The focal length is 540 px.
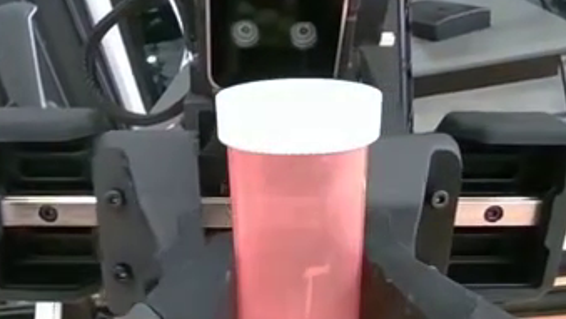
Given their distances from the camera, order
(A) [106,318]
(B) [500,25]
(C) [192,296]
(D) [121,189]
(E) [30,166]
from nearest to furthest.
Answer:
1. (C) [192,296]
2. (D) [121,189]
3. (E) [30,166]
4. (A) [106,318]
5. (B) [500,25]

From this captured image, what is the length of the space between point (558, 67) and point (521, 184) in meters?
0.770

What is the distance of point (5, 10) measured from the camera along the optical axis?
1786mm

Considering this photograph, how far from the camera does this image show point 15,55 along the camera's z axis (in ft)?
5.613

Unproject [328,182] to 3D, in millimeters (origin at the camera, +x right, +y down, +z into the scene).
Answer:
(7, 4, 88)

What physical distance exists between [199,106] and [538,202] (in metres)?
0.095

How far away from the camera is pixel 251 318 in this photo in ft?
0.316

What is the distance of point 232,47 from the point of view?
0.486ft

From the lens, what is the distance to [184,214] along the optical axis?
5.76 inches

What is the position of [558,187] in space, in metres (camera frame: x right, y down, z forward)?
(0.071, 0.007, 0.143)

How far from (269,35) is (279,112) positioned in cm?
6.6

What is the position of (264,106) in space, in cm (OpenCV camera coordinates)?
(-0.3, -0.9, 8.9)

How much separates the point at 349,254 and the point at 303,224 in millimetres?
11

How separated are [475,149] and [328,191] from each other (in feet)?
0.291

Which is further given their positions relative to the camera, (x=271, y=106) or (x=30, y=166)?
(x=30, y=166)

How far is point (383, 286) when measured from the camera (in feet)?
0.276

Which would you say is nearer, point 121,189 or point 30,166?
point 121,189

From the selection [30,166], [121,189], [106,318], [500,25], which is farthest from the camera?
[500,25]

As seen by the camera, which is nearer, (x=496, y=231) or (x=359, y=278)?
(x=359, y=278)

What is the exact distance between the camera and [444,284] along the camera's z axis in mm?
81

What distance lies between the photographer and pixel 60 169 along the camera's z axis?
0.168m

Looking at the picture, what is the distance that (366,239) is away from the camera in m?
0.101

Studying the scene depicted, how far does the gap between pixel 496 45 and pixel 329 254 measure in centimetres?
85.9
